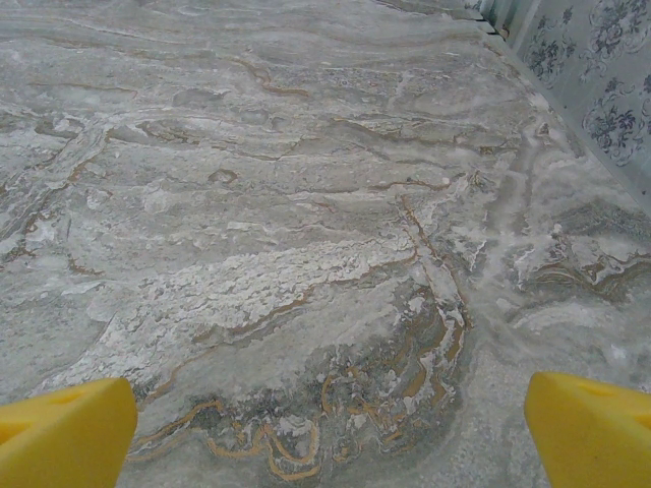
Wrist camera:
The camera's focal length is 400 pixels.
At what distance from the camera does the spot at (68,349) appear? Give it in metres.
Its depth is about 0.150 metres.
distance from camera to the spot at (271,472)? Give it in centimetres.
It's 13.1 centimetres away.
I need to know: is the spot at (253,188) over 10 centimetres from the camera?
yes
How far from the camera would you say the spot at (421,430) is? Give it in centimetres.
Maybe 14.2 centimetres.
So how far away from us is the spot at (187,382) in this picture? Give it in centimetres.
14.6 centimetres or so.
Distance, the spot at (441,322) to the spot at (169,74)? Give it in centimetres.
I'd say 24.0 centimetres.
